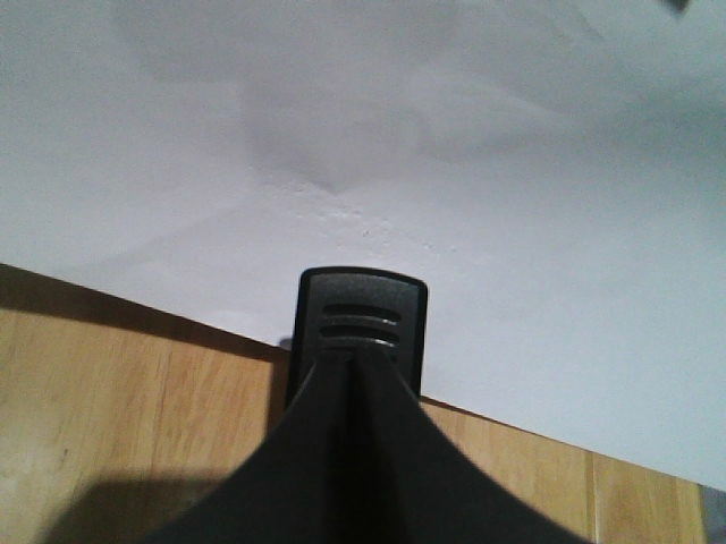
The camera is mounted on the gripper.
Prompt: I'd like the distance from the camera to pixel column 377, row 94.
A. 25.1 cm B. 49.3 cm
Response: A

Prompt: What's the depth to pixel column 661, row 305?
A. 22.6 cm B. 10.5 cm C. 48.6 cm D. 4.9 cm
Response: A

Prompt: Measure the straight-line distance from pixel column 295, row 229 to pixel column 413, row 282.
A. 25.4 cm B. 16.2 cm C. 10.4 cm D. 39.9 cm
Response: C

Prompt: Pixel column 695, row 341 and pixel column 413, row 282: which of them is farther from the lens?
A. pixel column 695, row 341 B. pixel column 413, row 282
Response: A

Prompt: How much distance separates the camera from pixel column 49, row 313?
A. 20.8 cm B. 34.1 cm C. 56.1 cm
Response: A

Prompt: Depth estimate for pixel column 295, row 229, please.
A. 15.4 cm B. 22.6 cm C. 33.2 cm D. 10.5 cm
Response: B

